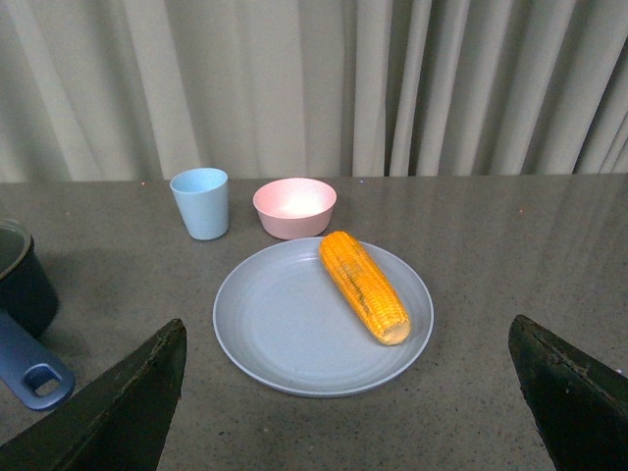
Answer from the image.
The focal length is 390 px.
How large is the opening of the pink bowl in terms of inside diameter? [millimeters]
104 mm.
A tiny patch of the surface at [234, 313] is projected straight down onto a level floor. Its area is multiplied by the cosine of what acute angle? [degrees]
39 degrees.
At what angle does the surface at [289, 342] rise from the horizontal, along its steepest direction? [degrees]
2 degrees.
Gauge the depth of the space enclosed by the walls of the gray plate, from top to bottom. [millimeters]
24 mm.
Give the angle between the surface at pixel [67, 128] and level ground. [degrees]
86 degrees.
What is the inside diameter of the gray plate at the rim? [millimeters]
214 mm.
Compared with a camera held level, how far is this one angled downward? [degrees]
33 degrees.
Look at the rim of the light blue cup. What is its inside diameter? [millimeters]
69 mm.
